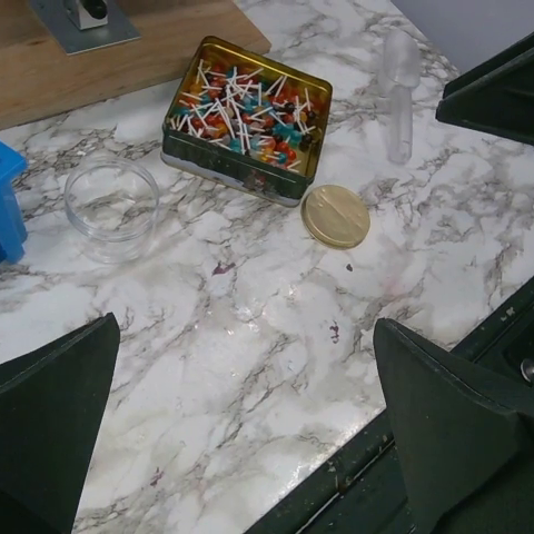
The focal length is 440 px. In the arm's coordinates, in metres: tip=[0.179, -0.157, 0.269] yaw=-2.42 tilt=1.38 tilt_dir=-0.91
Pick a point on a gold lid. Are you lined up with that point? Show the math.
Gold lid: at (334, 214)
Where the gripper would land if lowered vertically: (173, 435)
Offset right in the picture ≈ 0.162 m
Offset up in the picture ≈ 0.249 m
Picture right, in the arm's axes = (cos(yaw), sin(yaw)) = (cos(-2.42), sin(-2.42)) = (-0.751, -0.661)
Picture up, in the arm's axes = (-sin(yaw), cos(yaw)) = (0.661, -0.751)
Move = offset right × picture right + offset up × picture up = 0.162 × (-0.751, -0.661) + 0.249 × (0.661, -0.751) = (0.043, -0.294) m
Target = tip + move = (0.179, -0.157) + (0.043, -0.294) = (0.222, -0.451) m
Distance to move = √(0.043² + (-0.294)²) = 0.297 m
Lined up (within 0.02 m)? 0.297 ≥ 0.02, so no
